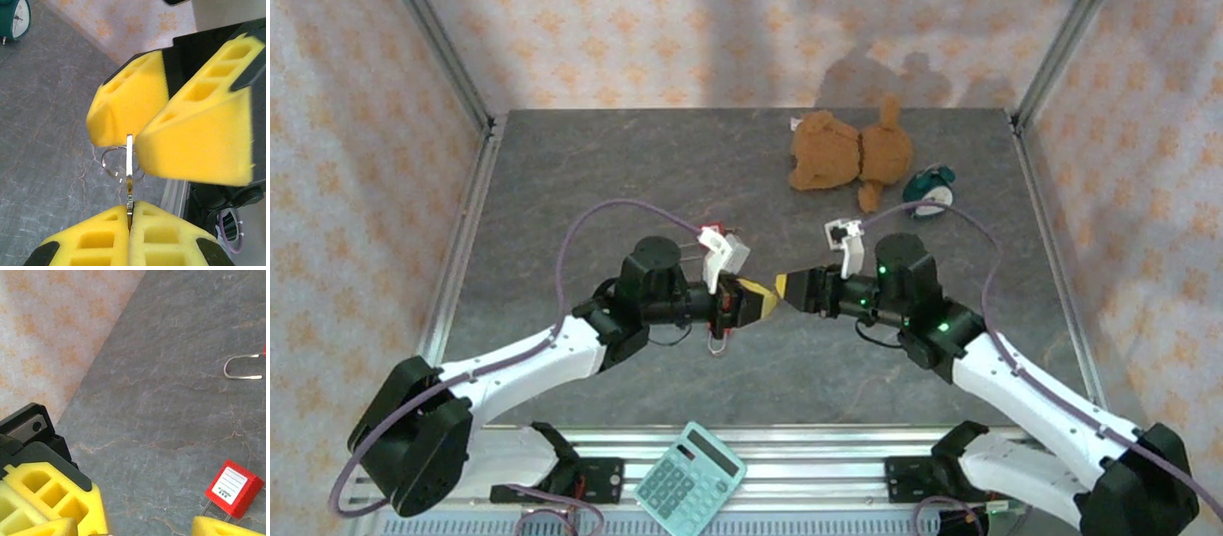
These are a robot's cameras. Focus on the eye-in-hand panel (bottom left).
In the photo, does the red rectangular padlock at (233, 488) appear to the left of the hand? Answer: no
How much further along its pointing direction must the tool tip go to reach the level of the red rectangular padlock at (233, 488)? A rough figure will do. Tell me briefly. Answer: Around 0.16 m to go.
